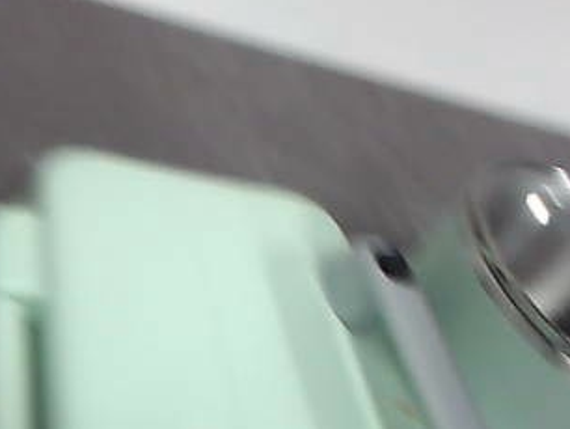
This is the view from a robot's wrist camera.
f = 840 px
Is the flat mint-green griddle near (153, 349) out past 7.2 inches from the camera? yes
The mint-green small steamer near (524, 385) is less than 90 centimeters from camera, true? yes
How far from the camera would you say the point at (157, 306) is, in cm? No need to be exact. approx. 34 centimeters
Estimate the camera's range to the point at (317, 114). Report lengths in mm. approx. 715 millimeters
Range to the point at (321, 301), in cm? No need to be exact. approx. 40 centimeters
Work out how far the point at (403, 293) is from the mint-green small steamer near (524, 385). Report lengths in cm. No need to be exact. approx. 6 centimeters
